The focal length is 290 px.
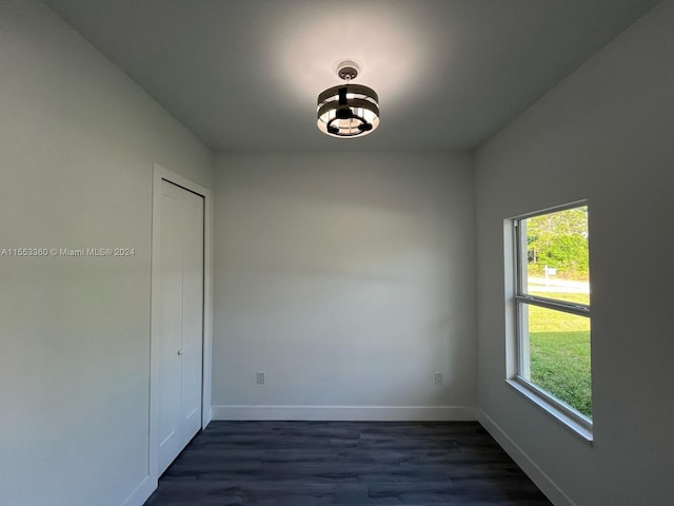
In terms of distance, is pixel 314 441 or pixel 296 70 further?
pixel 314 441

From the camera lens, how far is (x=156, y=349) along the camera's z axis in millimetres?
2029

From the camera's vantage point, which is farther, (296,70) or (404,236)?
(404,236)

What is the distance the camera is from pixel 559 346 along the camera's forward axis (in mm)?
2006

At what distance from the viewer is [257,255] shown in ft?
9.86

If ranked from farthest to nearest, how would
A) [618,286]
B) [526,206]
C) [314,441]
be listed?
[314,441]
[526,206]
[618,286]

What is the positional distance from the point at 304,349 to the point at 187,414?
1.14 metres

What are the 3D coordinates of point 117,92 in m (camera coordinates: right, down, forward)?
(-1.25, -0.92, 1.68)

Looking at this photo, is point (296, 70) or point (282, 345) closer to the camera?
point (296, 70)

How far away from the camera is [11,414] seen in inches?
44.1

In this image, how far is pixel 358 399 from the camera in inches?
117

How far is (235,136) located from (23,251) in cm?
183

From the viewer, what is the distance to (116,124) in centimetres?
168

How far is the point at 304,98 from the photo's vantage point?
78.0 inches

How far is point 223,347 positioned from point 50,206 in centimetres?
205

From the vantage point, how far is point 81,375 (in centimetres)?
144

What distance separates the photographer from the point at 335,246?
3000 mm

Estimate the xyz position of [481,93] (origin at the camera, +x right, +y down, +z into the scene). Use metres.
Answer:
(0.95, -1.05, 1.94)

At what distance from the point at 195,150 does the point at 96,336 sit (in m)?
1.74

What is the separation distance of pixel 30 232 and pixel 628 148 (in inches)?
106

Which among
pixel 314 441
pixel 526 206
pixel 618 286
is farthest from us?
pixel 314 441

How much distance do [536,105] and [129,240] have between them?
2831mm

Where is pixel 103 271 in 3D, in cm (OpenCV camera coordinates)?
(-126, 10, 158)
